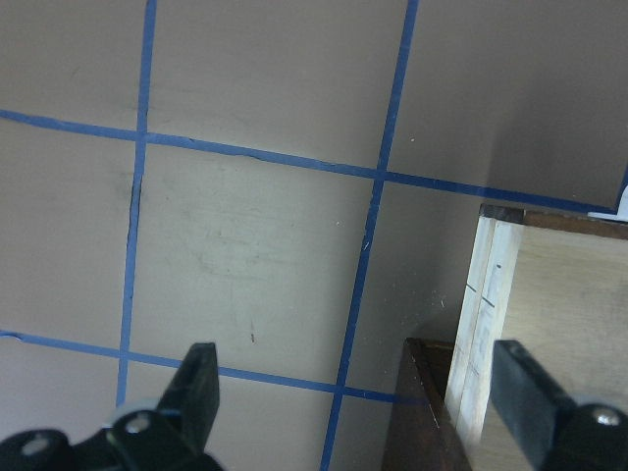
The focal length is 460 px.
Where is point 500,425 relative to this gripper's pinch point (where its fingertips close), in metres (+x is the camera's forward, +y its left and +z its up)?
(0.166, -0.116, -0.097)

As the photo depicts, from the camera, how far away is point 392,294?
0.478m

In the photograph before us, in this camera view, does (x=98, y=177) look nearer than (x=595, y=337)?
No

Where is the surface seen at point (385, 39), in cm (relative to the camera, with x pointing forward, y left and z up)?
(42.8, -5.9, 18.2)

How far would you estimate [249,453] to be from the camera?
0.521 metres

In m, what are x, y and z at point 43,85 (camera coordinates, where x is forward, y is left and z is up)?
(0.446, 0.271, 0.145)

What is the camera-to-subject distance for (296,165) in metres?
0.454

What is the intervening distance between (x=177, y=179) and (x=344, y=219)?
0.569 ft

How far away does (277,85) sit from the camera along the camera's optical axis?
17.30 inches

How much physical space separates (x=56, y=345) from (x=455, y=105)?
49.0 centimetres

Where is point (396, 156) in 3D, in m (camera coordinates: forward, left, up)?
(0.450, -0.074, 0.077)

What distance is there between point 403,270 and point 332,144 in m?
0.147

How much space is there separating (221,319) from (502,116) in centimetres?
35.1

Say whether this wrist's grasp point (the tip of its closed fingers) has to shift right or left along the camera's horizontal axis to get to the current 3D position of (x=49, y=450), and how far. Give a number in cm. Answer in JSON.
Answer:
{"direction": "left", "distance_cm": 6.5}

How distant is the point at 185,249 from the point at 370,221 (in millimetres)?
192

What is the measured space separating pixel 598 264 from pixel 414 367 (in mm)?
183

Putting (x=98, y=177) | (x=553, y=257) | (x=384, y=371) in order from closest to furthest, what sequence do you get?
(x=553, y=257) → (x=98, y=177) → (x=384, y=371)

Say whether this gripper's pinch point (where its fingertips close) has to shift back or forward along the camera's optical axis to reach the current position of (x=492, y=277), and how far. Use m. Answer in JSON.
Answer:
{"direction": "forward", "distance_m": 0.157}

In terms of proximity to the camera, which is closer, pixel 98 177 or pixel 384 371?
pixel 98 177

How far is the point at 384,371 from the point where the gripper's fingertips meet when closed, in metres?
0.358

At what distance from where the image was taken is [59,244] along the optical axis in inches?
18.82

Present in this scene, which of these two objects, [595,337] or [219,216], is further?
[219,216]

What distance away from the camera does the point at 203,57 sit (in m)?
0.436

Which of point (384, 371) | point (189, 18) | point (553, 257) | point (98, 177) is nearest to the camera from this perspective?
point (553, 257)

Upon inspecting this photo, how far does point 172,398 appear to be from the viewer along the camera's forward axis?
0.363ft

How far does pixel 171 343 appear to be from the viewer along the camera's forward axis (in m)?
0.497

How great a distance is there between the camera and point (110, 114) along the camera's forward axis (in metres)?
0.449
